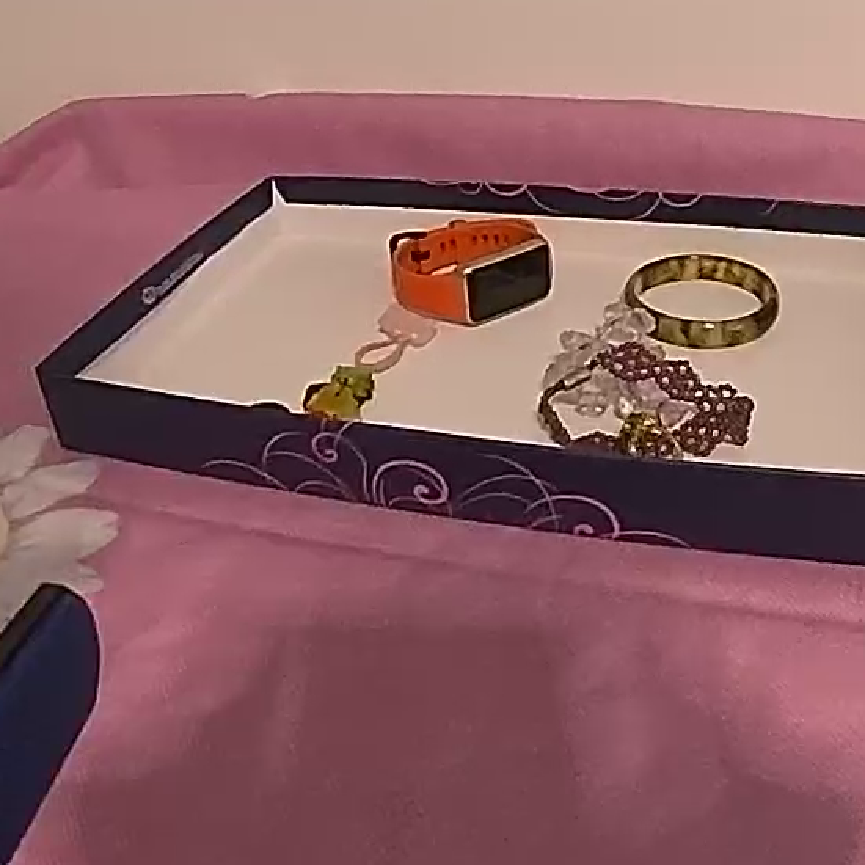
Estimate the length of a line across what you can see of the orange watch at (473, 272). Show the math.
Actual size: about 6.5 cm
Edge pixels: (390, 282), (551, 263)
Size in the image = sqrt((551 - 390)^2 + (282 - 263)^2) = 162 px
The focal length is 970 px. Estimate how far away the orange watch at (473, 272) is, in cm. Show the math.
Depth = focal length * actual size / size in the image = 970 * 6.5 / 162 = 38.9 cm
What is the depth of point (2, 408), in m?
0.348
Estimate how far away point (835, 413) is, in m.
0.313
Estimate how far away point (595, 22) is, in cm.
48.3
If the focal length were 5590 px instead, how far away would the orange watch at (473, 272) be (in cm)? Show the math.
Depth = focal length * actual size / size in the image = 5590 * 6.5 / 162 = 224.3 cm
